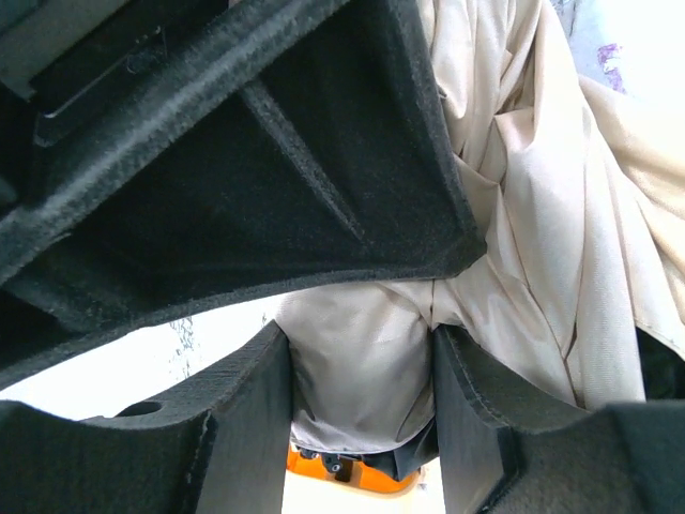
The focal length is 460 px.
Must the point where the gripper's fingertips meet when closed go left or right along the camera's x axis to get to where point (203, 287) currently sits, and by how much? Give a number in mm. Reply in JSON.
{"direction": "left", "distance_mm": 32}

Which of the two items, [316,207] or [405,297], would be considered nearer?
[316,207]

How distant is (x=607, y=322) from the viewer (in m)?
0.10

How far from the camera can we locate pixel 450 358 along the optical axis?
0.10 metres

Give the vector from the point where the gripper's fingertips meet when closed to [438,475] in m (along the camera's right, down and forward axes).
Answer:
(0.029, 0.063, 0.023)

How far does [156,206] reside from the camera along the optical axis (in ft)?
0.24

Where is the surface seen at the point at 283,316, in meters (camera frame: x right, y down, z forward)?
(-0.015, 0.015, 0.123)

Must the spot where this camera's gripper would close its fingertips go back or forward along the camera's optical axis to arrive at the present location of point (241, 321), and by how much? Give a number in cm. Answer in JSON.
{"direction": "forward", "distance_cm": 7.9}

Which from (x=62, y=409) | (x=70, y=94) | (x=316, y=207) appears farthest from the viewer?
(x=62, y=409)

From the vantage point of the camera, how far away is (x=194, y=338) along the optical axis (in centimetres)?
25.6

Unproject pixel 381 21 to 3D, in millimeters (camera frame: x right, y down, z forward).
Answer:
(5, -31, 61)

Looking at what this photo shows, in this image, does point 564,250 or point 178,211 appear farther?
point 564,250

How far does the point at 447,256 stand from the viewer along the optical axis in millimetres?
102

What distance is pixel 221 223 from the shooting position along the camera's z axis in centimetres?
7.9

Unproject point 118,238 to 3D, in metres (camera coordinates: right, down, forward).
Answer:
(-0.034, -0.003, 0.074)

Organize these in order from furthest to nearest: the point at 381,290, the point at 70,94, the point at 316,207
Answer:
the point at 381,290
the point at 316,207
the point at 70,94

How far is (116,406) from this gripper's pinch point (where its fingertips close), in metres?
0.26

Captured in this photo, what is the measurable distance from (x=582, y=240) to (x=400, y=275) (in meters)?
0.04

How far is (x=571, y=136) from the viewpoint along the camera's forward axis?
0.10 m

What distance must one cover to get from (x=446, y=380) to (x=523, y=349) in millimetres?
20

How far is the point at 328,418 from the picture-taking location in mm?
121

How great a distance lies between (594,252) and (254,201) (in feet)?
0.25

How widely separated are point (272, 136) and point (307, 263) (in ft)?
0.10

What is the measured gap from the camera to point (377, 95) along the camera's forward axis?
7.3 centimetres

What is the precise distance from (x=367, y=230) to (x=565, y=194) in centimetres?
4.7

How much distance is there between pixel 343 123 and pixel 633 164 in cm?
8.0
